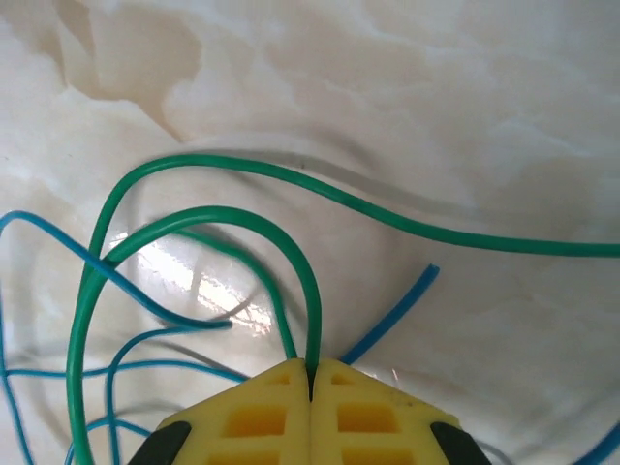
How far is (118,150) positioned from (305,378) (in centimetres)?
7.4

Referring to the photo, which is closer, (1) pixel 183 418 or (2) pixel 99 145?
(1) pixel 183 418

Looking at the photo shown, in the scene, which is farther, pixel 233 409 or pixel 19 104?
pixel 19 104

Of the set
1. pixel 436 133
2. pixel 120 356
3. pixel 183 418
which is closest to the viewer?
pixel 183 418

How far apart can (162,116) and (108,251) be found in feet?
0.134

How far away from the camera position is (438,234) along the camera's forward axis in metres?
0.091

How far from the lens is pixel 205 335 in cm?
10.7

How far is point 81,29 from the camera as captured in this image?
94 mm

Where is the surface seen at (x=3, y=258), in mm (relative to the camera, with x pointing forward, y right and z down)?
(112, -91, 6)

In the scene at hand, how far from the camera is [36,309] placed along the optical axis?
0.114m

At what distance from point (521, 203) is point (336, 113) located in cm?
4.7

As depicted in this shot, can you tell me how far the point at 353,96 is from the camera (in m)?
0.087

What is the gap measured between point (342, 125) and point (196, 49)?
1.55 inches

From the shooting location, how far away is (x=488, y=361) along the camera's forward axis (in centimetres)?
9.6

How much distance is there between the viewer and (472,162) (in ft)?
0.283

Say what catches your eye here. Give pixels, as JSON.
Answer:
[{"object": "green cable", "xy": [312, 310]}]

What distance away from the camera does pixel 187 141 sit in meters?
0.096

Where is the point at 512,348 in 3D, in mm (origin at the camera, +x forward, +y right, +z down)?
(94, 51, 28)
